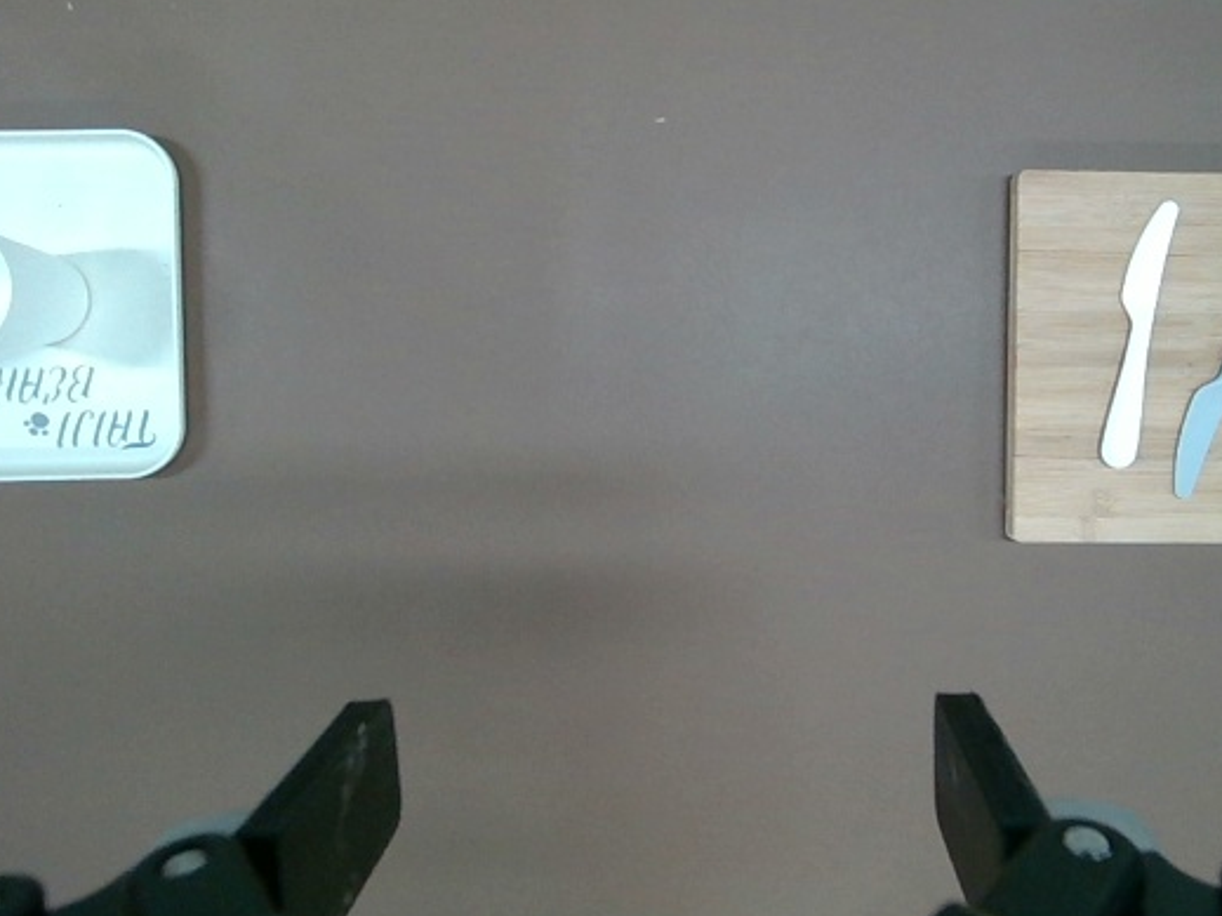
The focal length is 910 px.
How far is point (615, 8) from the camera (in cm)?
58.4
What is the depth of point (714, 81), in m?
0.587
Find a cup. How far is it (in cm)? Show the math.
Location: (27, 295)
Opposite edges: (28, 248), (28, 352)
Size in pixels = 352 - 248 = 104 px
Actual size ≈ 6.3 cm
Depth = focal length * actual size / size in pixels = 910 * 6.3 / 104 = 55.1 cm
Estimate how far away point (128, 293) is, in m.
0.577
